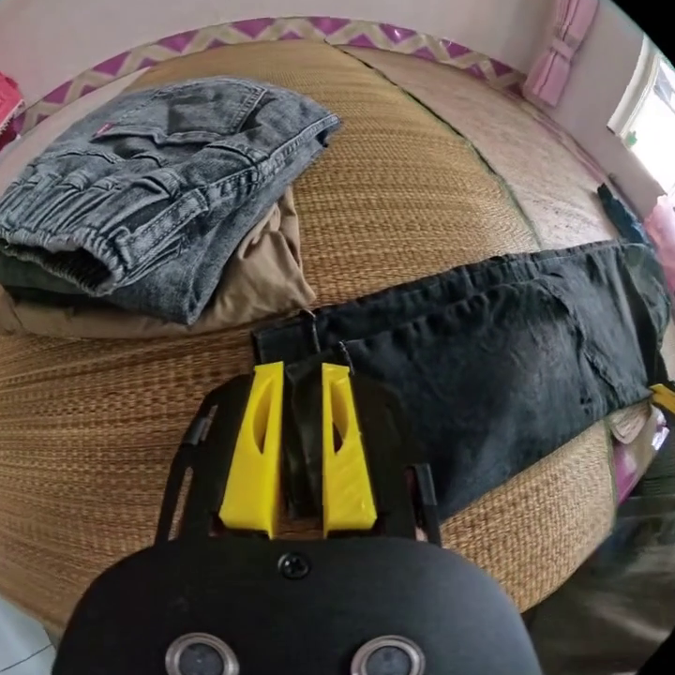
The point at (169, 250) and the woven straw mat located at (84, 430): distance? I need it in cm. Tell me briefly.
About 29.9cm, straight-line.

Estimate the camera's range to the woven straw mat located at (84, 430). I need it in cm. Tell me briefly.
Looks like 24.6cm.

How far do you reckon the black jeans located at (506, 346) is from the point at (352, 336)? I need it in cm. Tell me briefly.
Estimated: 24.5cm.

State how much farther from the camera the tan garment located at (262, 280) is than the point at (169, 250). I need it in cm. Answer in a sentence.
That's about 9.4cm.

